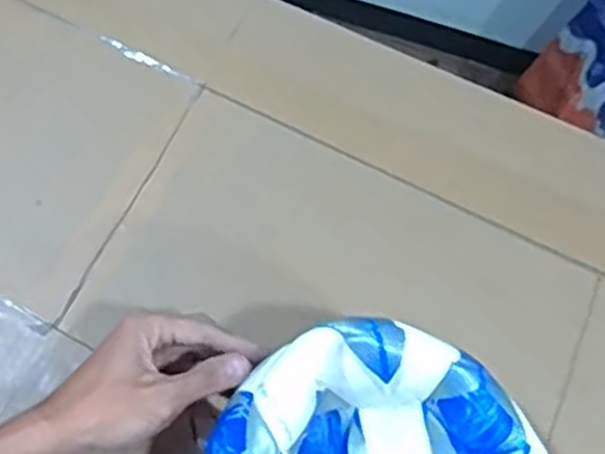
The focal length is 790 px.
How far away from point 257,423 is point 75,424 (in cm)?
11.2

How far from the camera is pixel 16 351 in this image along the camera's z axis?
1.927 feet

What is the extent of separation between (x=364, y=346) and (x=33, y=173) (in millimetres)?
324

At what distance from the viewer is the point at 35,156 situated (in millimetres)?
654

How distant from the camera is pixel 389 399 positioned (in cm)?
53.4

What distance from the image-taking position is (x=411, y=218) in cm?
70.9

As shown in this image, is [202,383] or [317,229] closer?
[202,383]

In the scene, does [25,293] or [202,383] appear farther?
[25,293]

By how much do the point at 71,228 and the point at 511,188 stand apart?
1.223 ft

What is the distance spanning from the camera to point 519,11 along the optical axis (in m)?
1.858

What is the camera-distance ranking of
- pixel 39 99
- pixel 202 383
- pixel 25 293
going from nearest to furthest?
1. pixel 202 383
2. pixel 25 293
3. pixel 39 99

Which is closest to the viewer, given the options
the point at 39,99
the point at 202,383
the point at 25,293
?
the point at 202,383

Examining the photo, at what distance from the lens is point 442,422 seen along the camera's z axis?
0.545m

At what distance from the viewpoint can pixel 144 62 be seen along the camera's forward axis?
0.714 m

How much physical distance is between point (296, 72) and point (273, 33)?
42mm

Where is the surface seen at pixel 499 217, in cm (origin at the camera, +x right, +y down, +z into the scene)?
(16.0, -1.0, 71.1)

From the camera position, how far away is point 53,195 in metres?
0.644

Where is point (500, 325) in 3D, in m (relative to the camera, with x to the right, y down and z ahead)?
(0.154, 0.078, 0.691)

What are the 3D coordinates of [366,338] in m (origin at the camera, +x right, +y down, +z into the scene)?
(0.035, 0.068, 0.507)

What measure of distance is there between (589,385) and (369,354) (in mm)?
241

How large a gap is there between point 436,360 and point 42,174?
1.152ft

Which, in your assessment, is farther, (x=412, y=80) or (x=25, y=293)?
(x=412, y=80)

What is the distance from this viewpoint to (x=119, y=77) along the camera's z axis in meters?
0.704
